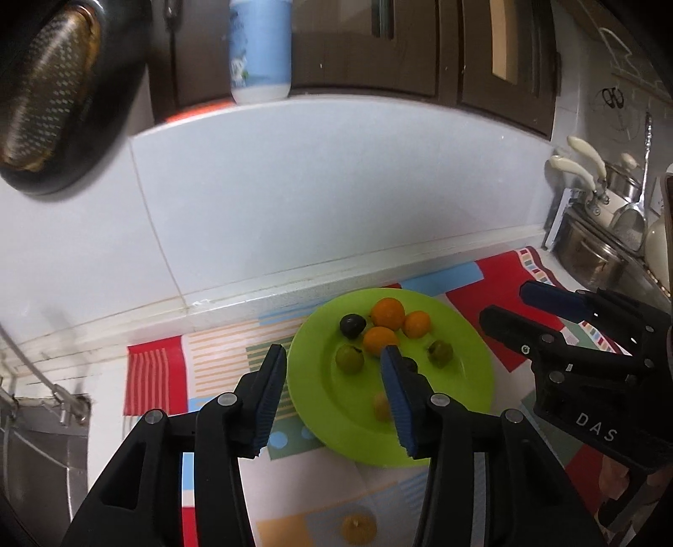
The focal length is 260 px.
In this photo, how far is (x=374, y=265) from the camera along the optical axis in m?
0.33

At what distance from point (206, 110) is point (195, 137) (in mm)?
33

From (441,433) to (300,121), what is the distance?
9.52 inches

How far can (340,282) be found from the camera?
31.6cm

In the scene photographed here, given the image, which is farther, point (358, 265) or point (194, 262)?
point (358, 265)

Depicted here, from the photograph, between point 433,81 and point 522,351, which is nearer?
point 522,351

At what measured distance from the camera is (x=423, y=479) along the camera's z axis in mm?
168

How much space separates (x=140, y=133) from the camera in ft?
0.49

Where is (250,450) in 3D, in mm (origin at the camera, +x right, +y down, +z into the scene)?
(-26, 51, 65)

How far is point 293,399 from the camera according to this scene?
217 mm

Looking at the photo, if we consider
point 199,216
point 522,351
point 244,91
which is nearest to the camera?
point 522,351

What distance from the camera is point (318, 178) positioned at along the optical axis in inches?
9.43

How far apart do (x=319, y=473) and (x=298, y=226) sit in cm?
24.2

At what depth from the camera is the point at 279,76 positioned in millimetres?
172

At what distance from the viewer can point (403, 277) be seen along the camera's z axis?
0.35 meters

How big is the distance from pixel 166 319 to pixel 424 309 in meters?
0.32

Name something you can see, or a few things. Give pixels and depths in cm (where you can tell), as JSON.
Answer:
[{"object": "lime green plate", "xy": [462, 391], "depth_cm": 22.5}, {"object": "small yellow fruit", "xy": [381, 405]}]

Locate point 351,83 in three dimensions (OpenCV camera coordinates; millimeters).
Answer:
(21, -241, 237)
